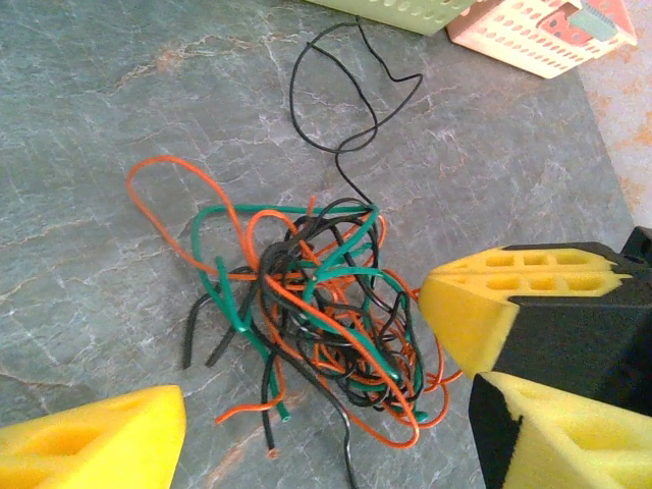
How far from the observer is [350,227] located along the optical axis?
21.3 centimetres

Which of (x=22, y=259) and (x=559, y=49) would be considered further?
(x=559, y=49)

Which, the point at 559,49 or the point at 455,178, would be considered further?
the point at 559,49

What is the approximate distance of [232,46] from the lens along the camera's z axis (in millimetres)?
211

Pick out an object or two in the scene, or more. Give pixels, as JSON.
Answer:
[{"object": "cables", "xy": [317, 295]}]

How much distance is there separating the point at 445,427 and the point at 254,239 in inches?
6.02

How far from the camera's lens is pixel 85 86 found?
0.533ft

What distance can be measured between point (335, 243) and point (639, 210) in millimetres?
601

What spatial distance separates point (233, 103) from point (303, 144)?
4.2 centimetres

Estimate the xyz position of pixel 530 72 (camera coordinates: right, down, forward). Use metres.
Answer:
(0.226, -0.187, 0.430)

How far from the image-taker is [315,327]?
0.160 meters

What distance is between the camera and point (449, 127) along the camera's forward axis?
31.3 cm

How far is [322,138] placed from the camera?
231 millimetres

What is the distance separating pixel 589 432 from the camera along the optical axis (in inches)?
2.78

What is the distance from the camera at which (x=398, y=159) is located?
26.6cm

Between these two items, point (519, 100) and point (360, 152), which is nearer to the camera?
point (360, 152)

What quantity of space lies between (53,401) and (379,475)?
14.6cm

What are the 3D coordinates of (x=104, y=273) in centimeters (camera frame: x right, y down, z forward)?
(-8.1, 1.1, 14.9)
